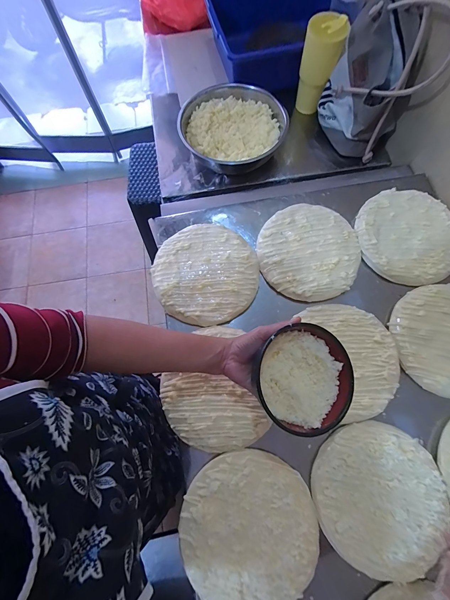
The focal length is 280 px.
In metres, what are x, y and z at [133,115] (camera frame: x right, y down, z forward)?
(-0.617, -1.240, 1.854)

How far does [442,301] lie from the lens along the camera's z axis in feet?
1.64

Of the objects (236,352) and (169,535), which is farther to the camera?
(169,535)

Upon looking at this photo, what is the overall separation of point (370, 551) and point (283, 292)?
40.7 cm

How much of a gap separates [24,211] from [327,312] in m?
1.81

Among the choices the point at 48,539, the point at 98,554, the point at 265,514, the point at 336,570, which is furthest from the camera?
the point at 336,570

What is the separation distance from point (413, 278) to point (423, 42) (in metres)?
0.48

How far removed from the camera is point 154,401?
0.67m

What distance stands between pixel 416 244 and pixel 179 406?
1.768 feet

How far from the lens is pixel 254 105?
0.72 m

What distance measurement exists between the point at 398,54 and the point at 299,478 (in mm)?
906

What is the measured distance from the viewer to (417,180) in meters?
0.61

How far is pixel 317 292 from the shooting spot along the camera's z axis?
1.706 feet

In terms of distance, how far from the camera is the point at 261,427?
45.2 cm

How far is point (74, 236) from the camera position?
61.38 inches

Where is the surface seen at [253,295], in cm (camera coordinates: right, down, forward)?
(5.4, -0.9, 53.0)

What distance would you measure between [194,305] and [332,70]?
2.175 ft

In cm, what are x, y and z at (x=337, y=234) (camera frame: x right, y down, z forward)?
(22.3, -13.0, 54.7)

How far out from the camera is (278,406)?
38.4cm

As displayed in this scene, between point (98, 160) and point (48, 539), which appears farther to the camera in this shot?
point (98, 160)

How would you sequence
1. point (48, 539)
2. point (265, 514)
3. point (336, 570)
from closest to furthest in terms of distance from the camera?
point (48, 539) < point (265, 514) < point (336, 570)

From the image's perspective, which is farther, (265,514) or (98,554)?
(265,514)

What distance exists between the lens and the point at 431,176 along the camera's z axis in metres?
0.61
